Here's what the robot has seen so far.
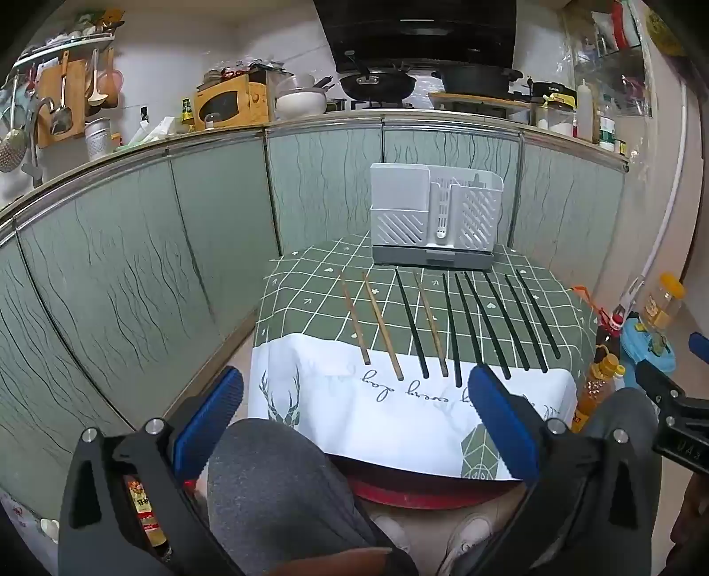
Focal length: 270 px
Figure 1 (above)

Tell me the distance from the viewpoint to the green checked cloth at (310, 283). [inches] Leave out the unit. 18.6
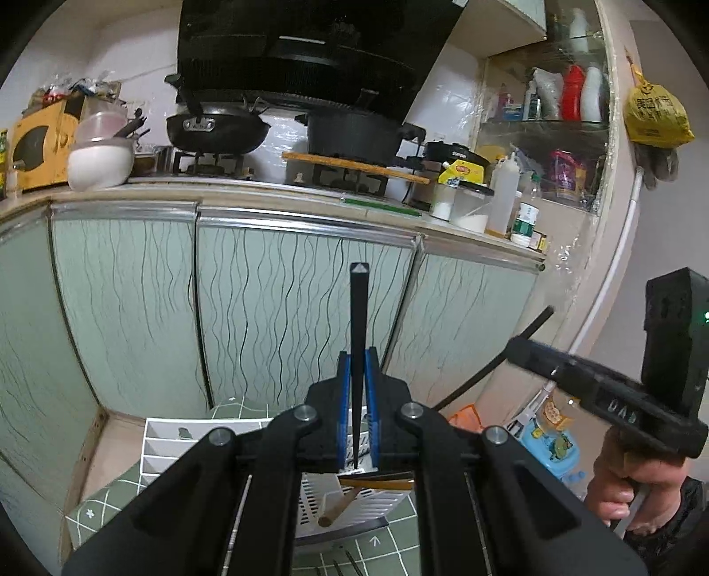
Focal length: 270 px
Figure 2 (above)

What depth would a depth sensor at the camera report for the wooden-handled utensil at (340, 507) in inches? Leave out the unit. 7.0
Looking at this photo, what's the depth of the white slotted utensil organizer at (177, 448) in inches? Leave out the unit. 5.9
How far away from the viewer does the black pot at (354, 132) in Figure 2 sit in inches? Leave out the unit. 24.9
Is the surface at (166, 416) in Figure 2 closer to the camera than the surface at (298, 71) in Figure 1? Yes
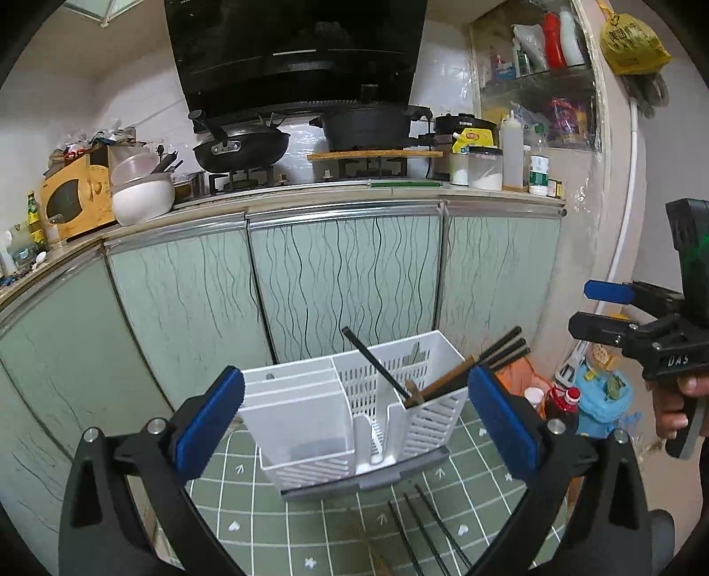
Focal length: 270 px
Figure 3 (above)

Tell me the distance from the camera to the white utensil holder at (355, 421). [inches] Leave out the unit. 9.5
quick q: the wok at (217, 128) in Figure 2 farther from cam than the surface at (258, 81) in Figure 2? No
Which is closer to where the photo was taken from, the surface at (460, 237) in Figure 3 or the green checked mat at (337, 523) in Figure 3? green checked mat at (337, 523) in Figure 3
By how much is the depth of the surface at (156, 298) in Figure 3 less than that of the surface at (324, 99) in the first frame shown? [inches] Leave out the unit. 8.7
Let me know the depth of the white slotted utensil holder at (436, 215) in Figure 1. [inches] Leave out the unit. 18.1
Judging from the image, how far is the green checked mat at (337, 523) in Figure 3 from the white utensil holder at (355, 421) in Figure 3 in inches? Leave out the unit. 6.7
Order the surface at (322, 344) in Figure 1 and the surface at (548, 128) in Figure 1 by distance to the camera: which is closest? surface at (322, 344) in Figure 1
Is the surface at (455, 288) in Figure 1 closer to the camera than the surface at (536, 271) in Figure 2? Yes
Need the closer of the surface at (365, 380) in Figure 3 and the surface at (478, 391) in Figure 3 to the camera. surface at (478, 391) in Figure 3
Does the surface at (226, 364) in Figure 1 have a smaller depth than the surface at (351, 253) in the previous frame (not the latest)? No
